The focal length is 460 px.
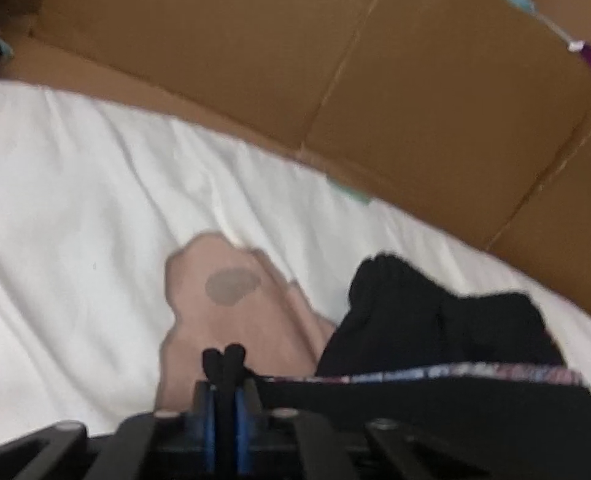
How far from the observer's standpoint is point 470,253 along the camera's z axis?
1.254 ft

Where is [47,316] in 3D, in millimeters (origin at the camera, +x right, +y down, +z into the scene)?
(-101, 30, 164)

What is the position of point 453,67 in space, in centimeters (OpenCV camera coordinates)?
(13.7, -14.6, 34.9)

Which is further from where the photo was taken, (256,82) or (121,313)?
(256,82)

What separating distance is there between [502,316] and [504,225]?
0.654ft

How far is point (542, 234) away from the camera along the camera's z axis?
409mm

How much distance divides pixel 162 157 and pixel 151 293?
0.351 feet

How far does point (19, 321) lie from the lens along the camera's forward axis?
15.5 centimetres

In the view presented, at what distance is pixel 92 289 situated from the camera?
0.608ft

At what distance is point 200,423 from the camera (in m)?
0.100

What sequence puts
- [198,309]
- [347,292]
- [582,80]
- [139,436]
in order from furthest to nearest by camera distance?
[582,80]
[347,292]
[198,309]
[139,436]

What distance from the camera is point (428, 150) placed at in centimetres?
39.3

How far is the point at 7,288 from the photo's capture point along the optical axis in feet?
0.531

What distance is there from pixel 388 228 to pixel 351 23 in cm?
17.0

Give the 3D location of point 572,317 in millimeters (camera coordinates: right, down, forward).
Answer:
(270, 65, 374)

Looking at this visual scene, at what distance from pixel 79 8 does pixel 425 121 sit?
1.078 feet

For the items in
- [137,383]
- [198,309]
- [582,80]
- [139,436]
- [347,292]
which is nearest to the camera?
[139,436]

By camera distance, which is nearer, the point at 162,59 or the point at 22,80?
the point at 22,80

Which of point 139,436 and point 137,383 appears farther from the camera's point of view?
point 137,383

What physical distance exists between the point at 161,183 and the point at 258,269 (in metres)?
0.077

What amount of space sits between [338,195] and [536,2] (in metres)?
0.507

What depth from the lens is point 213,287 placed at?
218mm

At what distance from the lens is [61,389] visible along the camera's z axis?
14.6 centimetres
